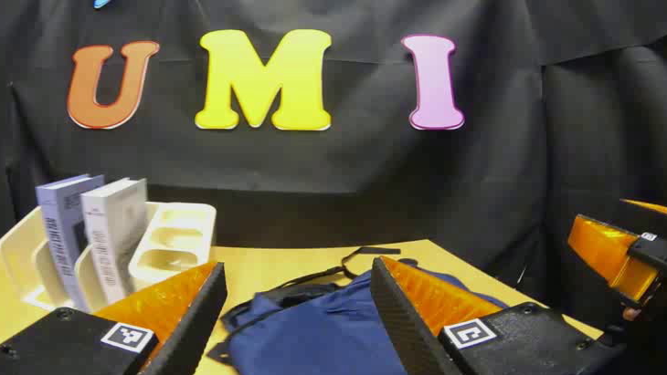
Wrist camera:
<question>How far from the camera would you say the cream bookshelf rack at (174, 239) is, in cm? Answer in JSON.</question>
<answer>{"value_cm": 41.1}</answer>
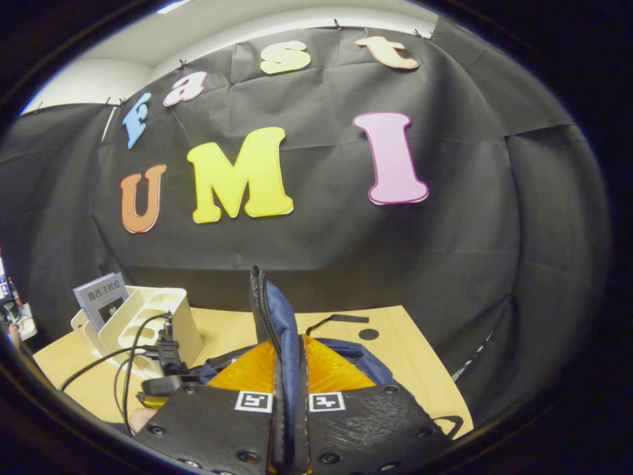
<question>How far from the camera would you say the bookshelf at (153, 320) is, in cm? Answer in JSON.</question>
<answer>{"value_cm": 33.6}</answer>
